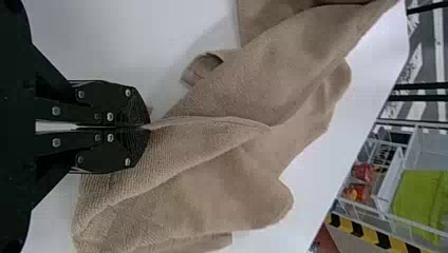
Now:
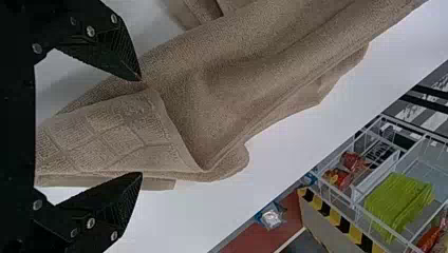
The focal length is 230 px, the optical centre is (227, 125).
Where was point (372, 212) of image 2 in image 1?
[405, 217]
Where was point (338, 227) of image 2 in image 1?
[378, 244]
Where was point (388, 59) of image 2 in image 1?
[362, 76]
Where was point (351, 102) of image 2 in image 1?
[348, 121]
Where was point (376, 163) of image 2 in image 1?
[386, 166]
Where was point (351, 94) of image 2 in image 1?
[346, 114]
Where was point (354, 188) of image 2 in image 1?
[376, 197]
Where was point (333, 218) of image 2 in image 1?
[369, 237]
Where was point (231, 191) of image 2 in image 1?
[277, 239]
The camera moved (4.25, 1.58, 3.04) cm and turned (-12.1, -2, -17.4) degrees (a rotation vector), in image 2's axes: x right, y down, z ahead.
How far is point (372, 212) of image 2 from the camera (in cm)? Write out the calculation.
In image 1: (405, 217)
Lens distortion: small
Corrected for the turn = (405, 217) rotated by (12.1, 2, 17.4) degrees = (376, 213)
Parallax in x = 376 - 372 = 4 px, too small to triangulate
Depth by eye ~ 125.8 cm
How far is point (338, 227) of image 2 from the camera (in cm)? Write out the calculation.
In image 1: (378, 244)
Lens distortion: small
Corrected for the turn = (378, 244) rotated by (12.1, 2, 17.4) degrees = (342, 226)
Parallax in x = 342 - 338 = 4 px, too small to triangulate
Depth by eye ~ 189.1 cm
